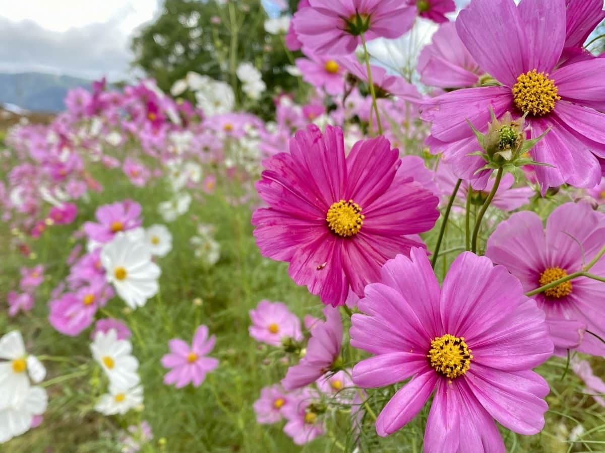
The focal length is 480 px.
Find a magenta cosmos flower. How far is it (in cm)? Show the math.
Position in the image: (338, 211)
Edge pixels: (256, 211), (437, 211)
Apparent size = 437 - 256 = 181 px
True size ~ 7.2 cm
Depth = focal length * true size / apparent size = 480 * 7.2 / 181 = 19.1 cm
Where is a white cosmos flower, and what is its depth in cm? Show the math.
Position in the image: (130, 269)
Edge pixels: (117, 234), (144, 304)
Apparent size = sqrt((144 - 117)**2 + (304 - 234)**2) = 75 px
True size ~ 7.0 cm
Depth = focal length * true size / apparent size = 480 * 7.0 / 75 = 44.8 cm
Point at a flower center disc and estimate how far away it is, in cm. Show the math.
Position in the image: (535, 93)
Edge pixels: (517, 81), (554, 106)
Apparent size = sqrt((554 - 517)**2 + (106 - 81)**2) = 45 px
True size ~ 1.6 cm
Depth = focal length * true size / apparent size = 480 * 1.6 / 45 = 17.1 cm
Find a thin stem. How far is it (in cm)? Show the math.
Position in the image: (371, 85)
Edge pixels: (362, 33), (380, 135)
Apparent size = sqrt((380 - 362)**2 + (135 - 33)**2) = 104 px
True size ~ 4.5 cm
Depth = focal length * true size / apparent size = 480 * 4.5 / 104 = 20.8 cm
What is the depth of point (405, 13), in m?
0.22
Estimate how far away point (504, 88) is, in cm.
17.5
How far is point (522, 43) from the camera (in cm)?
16.9
